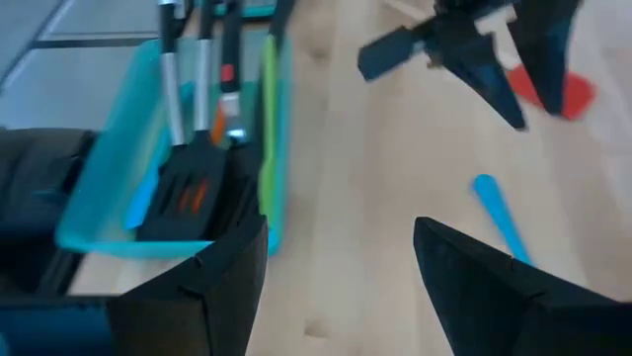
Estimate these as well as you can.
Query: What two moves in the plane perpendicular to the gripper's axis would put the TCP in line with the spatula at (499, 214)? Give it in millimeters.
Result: right: 164, down: 83
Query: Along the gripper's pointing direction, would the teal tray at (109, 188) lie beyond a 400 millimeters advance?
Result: No
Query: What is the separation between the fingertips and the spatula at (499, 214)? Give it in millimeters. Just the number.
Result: 254
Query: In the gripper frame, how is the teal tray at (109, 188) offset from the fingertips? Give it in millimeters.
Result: left: 222, down: 70, forward: 206
